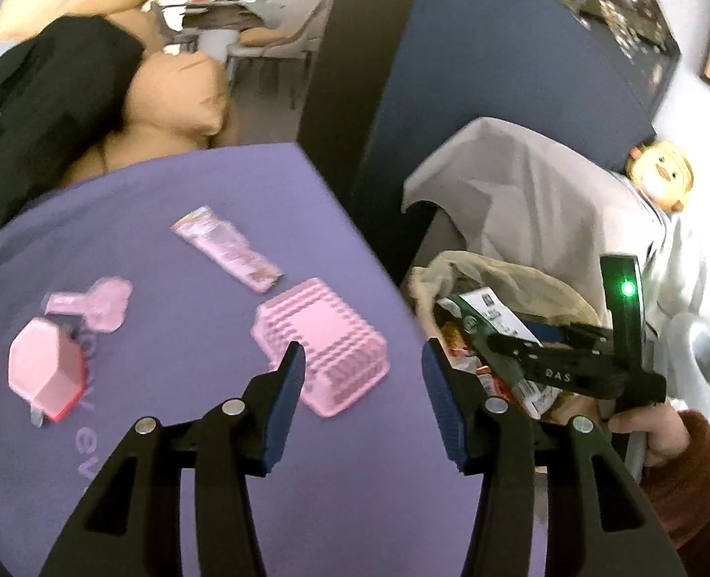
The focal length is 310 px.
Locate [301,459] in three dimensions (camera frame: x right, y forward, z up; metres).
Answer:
(-0.032, 0.158, -0.101)

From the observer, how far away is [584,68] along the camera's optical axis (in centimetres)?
34.1

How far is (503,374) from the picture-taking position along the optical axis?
0.258 meters

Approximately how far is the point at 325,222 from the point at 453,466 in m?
0.242

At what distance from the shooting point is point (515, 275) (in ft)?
1.104

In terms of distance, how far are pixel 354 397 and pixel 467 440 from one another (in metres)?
0.120

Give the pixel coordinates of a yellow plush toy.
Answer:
(661, 172)

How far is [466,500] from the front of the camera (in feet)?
0.506

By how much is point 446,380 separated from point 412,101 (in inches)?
15.68

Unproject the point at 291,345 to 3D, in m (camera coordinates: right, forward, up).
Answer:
(-0.024, 0.114, -0.022)

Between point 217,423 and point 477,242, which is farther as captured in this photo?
point 477,242

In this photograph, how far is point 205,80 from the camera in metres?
0.360

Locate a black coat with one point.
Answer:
[42, 88]

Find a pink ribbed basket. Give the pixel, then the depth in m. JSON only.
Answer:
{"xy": [323, 351], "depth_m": 0.169}

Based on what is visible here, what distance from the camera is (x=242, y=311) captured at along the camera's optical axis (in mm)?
215

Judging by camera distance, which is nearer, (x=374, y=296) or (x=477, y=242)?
(x=374, y=296)

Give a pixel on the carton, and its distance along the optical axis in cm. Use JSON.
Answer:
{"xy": [494, 306], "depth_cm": 29.3}

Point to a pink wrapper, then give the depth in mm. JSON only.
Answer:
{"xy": [228, 249], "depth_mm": 235}

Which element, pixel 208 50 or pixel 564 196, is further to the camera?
pixel 208 50

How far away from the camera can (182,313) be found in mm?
201

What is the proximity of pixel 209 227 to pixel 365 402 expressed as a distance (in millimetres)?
190

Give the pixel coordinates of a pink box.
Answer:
[44,371]

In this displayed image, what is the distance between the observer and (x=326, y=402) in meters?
0.168
